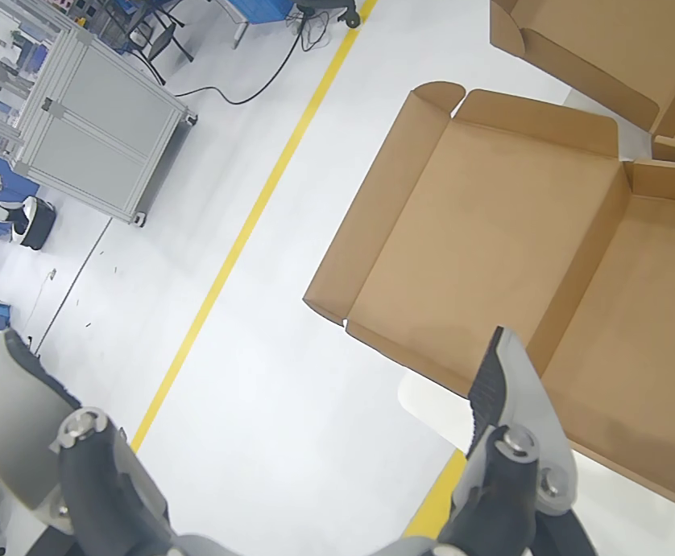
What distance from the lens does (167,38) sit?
3312 mm

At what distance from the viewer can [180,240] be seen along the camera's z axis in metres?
2.460

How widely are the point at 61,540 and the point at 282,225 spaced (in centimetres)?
186.4

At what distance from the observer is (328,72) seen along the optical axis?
204.6cm

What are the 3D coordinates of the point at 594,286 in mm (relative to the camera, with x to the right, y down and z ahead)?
(306, 11, 479)

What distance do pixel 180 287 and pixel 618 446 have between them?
2230 mm

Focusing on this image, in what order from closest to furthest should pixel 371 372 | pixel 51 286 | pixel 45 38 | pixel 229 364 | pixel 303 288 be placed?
1. pixel 371 372
2. pixel 303 288
3. pixel 229 364
4. pixel 45 38
5. pixel 51 286

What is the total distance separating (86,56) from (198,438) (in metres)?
2.355

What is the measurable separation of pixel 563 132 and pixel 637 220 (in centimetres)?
14.0

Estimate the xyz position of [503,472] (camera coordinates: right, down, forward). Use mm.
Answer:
(35, 40, 79)

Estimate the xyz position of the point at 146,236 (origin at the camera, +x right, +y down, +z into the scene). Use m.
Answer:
(-1.424, -0.312, 2.783)

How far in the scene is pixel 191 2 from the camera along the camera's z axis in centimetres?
360.1

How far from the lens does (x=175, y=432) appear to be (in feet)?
6.166

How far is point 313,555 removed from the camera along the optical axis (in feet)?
4.019

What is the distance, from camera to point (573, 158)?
18.62 inches

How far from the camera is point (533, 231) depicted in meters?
0.465

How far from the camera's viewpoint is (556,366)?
1.532ft

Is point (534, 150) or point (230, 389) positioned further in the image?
point (230, 389)

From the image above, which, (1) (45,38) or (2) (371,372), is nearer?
(2) (371,372)

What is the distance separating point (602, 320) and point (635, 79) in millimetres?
270

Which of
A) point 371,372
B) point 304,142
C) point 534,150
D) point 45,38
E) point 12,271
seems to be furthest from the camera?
point 12,271

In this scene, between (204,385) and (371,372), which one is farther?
(204,385)

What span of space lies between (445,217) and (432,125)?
0.126 meters
